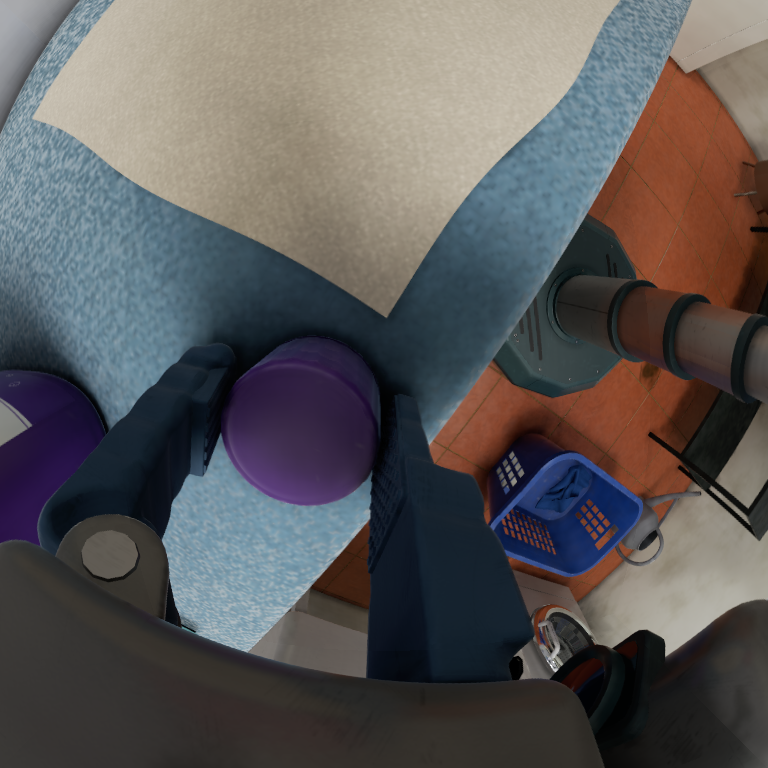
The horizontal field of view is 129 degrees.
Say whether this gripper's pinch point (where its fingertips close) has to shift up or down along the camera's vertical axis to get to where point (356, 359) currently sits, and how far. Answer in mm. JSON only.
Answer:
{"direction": "up", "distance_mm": 27}

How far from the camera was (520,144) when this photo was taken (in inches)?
4.43

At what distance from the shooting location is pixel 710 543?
37.12 inches

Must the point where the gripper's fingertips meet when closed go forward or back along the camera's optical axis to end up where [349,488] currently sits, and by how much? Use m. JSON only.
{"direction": "back", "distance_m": 0.027}

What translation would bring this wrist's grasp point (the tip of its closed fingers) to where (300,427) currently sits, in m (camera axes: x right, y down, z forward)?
(-0.026, -0.003, -0.035)

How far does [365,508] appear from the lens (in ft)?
0.55

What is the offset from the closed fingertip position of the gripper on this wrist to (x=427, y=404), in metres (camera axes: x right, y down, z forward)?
(0.020, -0.009, 0.006)

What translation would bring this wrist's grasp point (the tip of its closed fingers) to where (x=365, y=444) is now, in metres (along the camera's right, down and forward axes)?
(-0.005, 0.002, -0.033)

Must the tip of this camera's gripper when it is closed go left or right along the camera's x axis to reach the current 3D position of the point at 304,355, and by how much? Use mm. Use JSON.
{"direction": "left", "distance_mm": 25}

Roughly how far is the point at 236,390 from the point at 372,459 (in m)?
0.05

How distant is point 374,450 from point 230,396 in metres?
0.05

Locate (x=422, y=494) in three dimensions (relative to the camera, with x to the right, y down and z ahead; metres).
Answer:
(0.009, 0.025, 0.074)

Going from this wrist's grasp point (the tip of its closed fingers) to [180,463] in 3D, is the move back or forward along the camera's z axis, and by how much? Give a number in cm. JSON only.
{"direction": "back", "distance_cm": 6.2}

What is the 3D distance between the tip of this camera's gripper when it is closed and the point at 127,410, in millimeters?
140

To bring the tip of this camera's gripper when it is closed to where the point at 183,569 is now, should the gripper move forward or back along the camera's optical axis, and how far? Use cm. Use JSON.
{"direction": "forward", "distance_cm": 4.5}

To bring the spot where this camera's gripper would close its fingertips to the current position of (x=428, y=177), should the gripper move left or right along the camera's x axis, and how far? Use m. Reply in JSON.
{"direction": "right", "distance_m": 0.019}

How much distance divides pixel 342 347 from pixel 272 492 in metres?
0.06

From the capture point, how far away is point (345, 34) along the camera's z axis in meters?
0.09

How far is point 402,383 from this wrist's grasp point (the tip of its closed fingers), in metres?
0.02

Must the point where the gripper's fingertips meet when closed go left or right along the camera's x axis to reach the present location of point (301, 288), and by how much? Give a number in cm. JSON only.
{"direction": "left", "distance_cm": 3.3}
